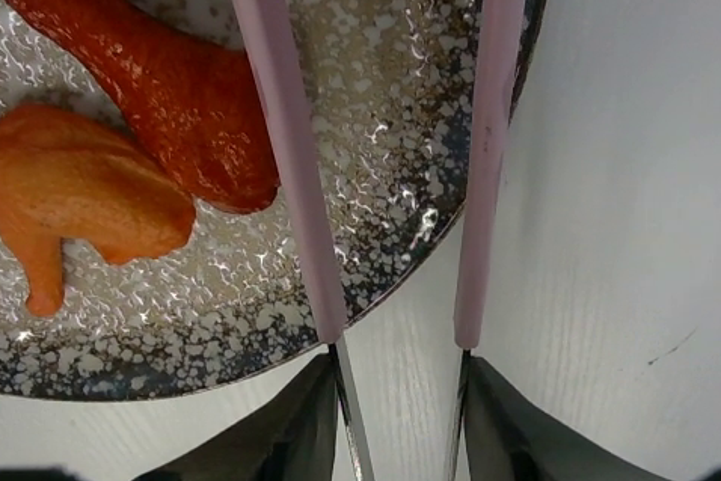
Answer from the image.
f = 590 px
gripper approach offset of the speckled plate located at 196,318:
39 millimetres
the speckled plate located at 196,318 lateral side vs the fingertips:
left
